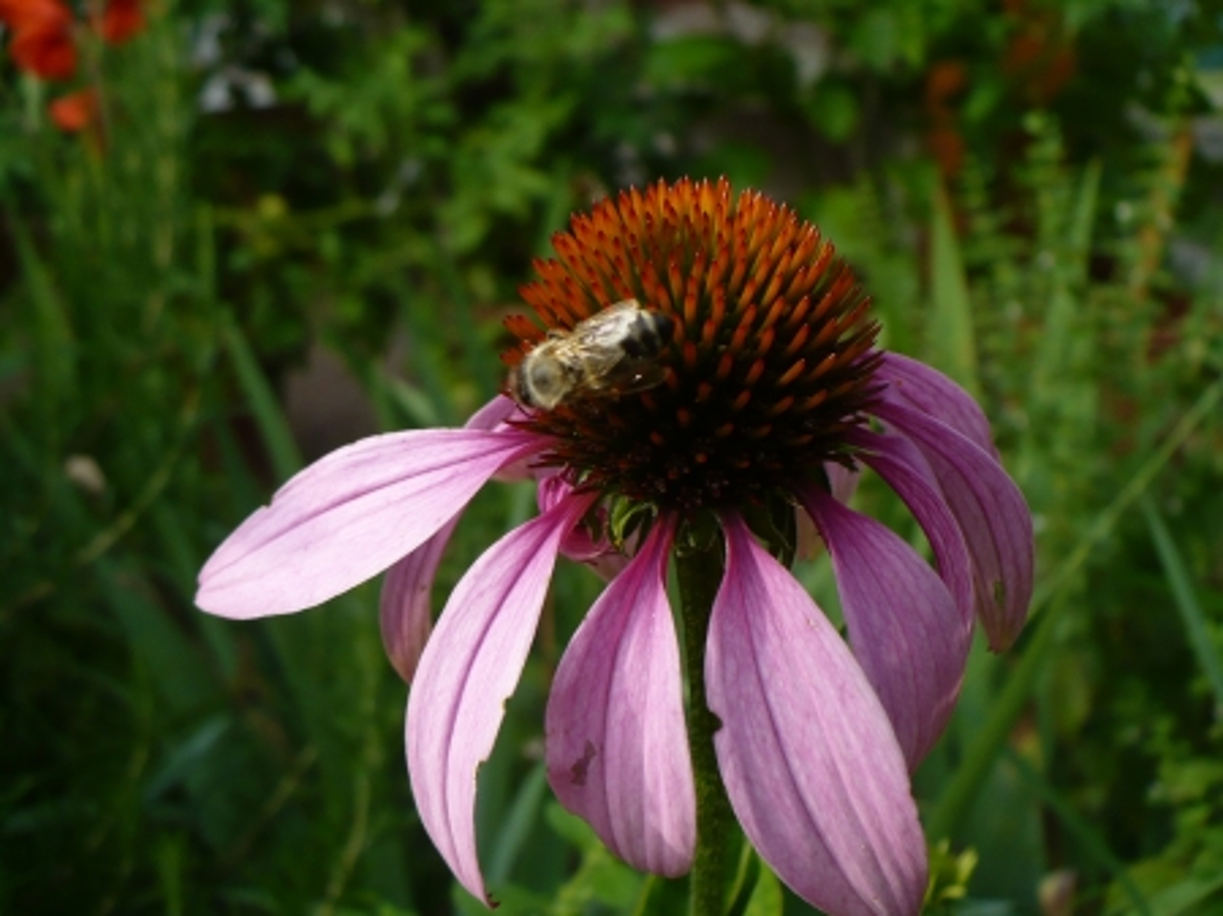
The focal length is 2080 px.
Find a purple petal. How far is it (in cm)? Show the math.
Location: (476, 680)
Edges: (433, 841), (553, 509)
Span in the image = √((553 - 433)² + (841 - 509)²) = 353 px
True span ≈ 2.8 cm
Depth = focal length · true span / span in the image = 2080 · 2.8 / 353 = 16.5 cm
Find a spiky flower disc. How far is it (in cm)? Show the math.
Location: (718, 354)
Edges: (574, 221), (843, 460)
Span in the image = √((843 - 574)² + (460 - 221)²) = 360 px
True span ≈ 3.2 cm
Depth = focal length · true span / span in the image = 2080 · 3.2 / 360 = 18.5 cm
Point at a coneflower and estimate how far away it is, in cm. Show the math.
Location: (727, 547)
Edges: (254, 515), (1020, 604)
Span in the image = √((1020 - 254)² + (604 - 515)²) = 771 px
True span ≈ 6.4 cm
Depth = focal length · true span / span in the image = 2080 · 6.4 / 771 = 17.3 cm
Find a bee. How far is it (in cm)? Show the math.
Location: (593, 360)
Edges: (509, 390), (672, 327)
Span in the image = √((672 - 509)² + (390 - 327)²) = 175 px
True span ≈ 1.5 cm
Depth = focal length · true span / span in the image = 2080 · 1.5 / 175 = 17.8 cm
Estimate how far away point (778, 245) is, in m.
0.19
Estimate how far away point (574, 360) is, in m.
0.18
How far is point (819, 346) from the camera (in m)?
0.18
